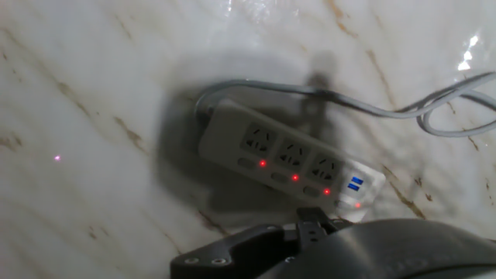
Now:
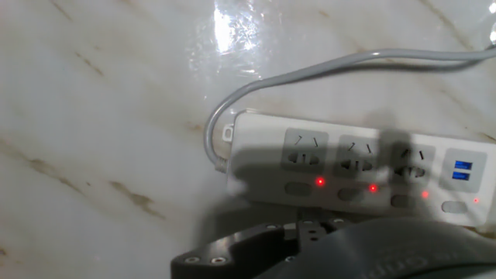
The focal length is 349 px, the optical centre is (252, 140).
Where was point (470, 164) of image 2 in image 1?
[361, 181]
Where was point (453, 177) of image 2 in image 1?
[348, 186]
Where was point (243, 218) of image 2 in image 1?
[202, 171]
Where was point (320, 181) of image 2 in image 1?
[262, 163]
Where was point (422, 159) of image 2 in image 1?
[332, 168]
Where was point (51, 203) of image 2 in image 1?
[65, 118]
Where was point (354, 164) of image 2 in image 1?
[288, 159]
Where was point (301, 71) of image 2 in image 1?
[274, 84]
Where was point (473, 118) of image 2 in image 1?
[378, 152]
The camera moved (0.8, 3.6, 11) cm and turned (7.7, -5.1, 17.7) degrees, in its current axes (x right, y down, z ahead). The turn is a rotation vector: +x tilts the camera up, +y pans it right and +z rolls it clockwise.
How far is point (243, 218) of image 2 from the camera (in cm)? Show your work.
In image 1: (202, 171)
Lens distortion: small
Without the rotation = (202, 171) rotated by (-7.7, 5.1, -17.7) degrees = (251, 227)
Disparity in y = 227 - 218 = 9 px, too small to triangulate
Depth ≈ 31.3 cm
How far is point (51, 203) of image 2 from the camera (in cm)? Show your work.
In image 1: (65, 118)
Lens distortion: small
Without the rotation = (65, 118) rotated by (-7.7, 5.1, -17.7) degrees = (110, 216)
Disparity in x = 110 - 51 = 59 px
Pixels from centre = 110 - 252 = -142 px
Depth = (focal length × move right - pixels from centre × move ahead) / disparity = (349 × 0.8 - (-142) × 11) / 59 = (279.2 - (-1562)) / 59 = 1841.2 / 59 = 31.2 cm
